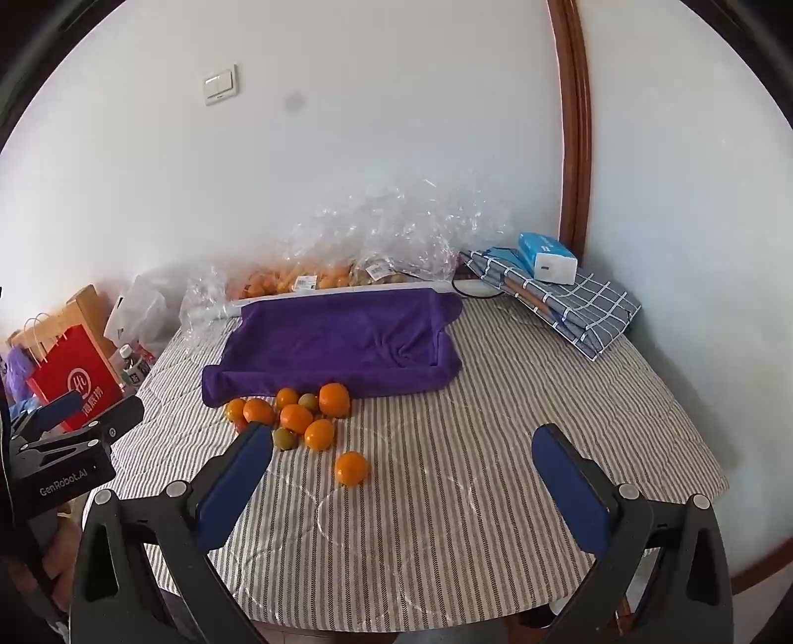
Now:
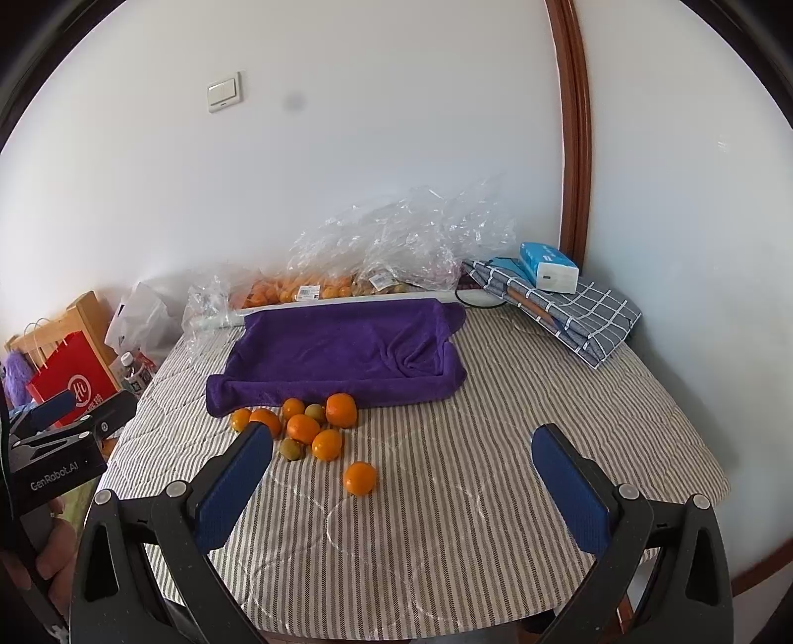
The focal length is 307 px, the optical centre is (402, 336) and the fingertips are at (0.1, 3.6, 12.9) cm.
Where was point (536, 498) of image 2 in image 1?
[529, 491]
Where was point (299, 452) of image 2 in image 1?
[292, 442]
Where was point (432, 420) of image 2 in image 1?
[426, 410]
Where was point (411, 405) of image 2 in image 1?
[405, 395]
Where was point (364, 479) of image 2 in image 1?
[355, 469]
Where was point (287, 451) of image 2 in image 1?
[280, 441]
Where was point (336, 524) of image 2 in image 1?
[327, 515]
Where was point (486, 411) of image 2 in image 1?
[481, 402]
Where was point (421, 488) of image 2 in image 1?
[412, 479]
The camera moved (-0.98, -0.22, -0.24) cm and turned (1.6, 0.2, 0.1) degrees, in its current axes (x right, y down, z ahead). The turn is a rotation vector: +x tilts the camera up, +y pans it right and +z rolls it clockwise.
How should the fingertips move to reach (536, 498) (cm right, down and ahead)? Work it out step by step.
In image 1: (529, 491)
Lens distortion: too large to triangulate
Depth by eye ≈ 26.2 cm
Right of the camera ≈ 13.8 cm
Down from the camera ≈ 16.6 cm
From the fingertips = (right, down, depth) − fingertips = (13.8, 16.6, 26.2) − (0.1, 3.6, 12.9) = (13.7, 13.0, 13.3) cm
Between the fingers? no
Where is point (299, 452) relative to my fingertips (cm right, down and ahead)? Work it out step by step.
In image 1: (292, 442)
Lens distortion: small
With the camera's turn undone = (292, 442) rotated by (-1.6, -0.2, -0.1) degrees = (290, 452)
Parallax in x = 290 − 299 = -9 px, too small to triangulate
Depth by eye ≈ 32.4 cm
Right of the camera ≈ -11.9 cm
Down from the camera ≈ 13.4 cm
From the fingertips = (right, down, depth) − fingertips = (-11.9, 13.4, 32.4) − (0.1, 3.6, 12.9) = (-12.0, 9.8, 19.5) cm
Between the fingers? no
